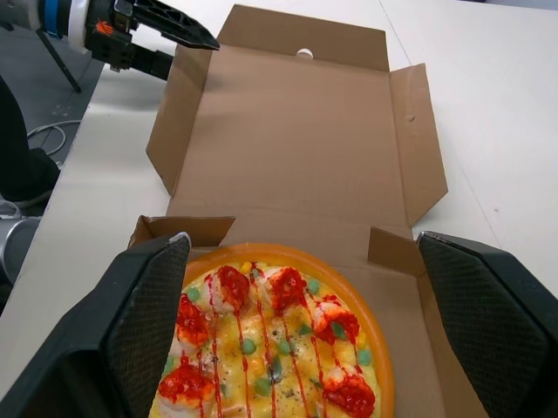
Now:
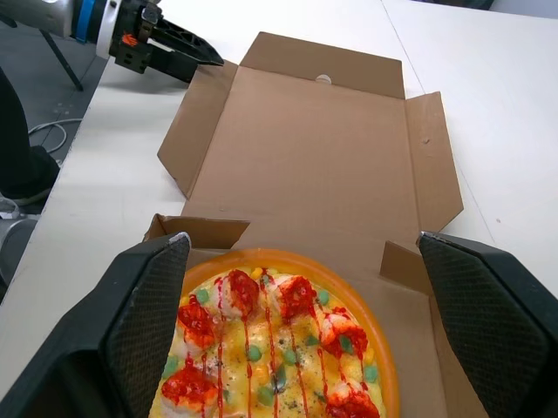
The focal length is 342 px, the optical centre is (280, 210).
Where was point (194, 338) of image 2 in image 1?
[188, 336]
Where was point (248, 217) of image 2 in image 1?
[233, 212]
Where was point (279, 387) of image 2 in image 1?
[275, 377]
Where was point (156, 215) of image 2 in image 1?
[141, 217]
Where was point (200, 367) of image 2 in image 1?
[196, 365]
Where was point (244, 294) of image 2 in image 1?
[235, 289]
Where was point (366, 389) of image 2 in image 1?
[360, 372]
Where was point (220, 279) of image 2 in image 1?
[209, 277]
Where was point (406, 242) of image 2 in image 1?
[393, 226]
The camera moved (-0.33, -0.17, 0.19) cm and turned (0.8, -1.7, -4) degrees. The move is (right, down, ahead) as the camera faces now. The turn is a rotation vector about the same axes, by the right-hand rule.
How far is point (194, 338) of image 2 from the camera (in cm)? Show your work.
In image 1: (188, 336)
Lens distortion: small
With the camera's turn undone = (188, 336) rotated by (-0.8, 1.7, 4) degrees = (190, 334)
Disparity in x = 190 - 194 = -4 px, too small to triangulate
Depth by eye ~ 20.5 cm
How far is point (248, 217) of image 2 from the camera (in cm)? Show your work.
In image 1: (233, 212)
Lens distortion: small
With the camera's turn undone = (233, 212) rotated by (-0.8, 1.7, 4) degrees = (243, 214)
Disparity in x = 243 - 248 = -5 px, too small to triangulate
Depth by eye ~ 29.1 cm
